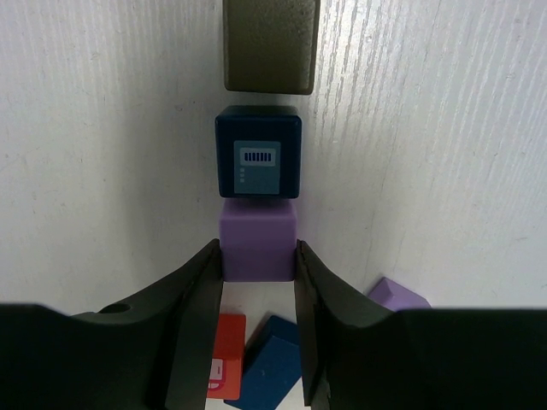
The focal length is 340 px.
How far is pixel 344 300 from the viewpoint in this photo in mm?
82

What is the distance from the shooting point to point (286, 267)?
0.134 m

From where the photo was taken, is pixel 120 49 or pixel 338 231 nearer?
pixel 120 49

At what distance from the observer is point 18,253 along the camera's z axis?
16.8 centimetres

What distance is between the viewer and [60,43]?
12.9 cm

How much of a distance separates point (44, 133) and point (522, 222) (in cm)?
22.2

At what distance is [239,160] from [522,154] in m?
0.123

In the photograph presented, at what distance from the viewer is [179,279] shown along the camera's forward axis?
96mm

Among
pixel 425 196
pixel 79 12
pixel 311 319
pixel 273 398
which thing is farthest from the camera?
pixel 273 398

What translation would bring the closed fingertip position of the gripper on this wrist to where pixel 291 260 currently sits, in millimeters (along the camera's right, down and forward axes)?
(13, 4, -16)

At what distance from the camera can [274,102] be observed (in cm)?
13.7

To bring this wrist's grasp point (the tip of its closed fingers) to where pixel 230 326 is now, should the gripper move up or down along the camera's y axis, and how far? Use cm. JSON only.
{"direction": "down", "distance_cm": 4.4}

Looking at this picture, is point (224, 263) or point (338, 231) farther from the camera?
point (338, 231)

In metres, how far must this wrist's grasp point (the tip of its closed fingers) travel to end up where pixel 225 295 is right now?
0.044

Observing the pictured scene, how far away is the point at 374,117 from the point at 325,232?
5.7 centimetres

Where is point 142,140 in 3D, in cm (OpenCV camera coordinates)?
(-5.7, -3.0, 14.4)

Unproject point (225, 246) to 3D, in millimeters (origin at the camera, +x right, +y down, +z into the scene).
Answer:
(-19, 14, 129)

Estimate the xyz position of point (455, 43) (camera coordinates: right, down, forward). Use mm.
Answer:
(70, -64, 127)

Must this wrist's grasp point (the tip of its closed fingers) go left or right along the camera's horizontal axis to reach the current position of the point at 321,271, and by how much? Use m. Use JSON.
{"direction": "right", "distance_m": 0.021}

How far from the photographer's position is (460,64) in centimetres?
13.0

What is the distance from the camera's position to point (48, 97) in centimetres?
13.7

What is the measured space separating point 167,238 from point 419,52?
0.136m

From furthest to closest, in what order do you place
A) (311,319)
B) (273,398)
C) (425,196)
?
(273,398), (425,196), (311,319)

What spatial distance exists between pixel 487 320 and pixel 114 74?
0.148 m

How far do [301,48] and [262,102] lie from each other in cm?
3.8

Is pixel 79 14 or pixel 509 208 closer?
pixel 79 14

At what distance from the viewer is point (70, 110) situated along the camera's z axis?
14.0cm
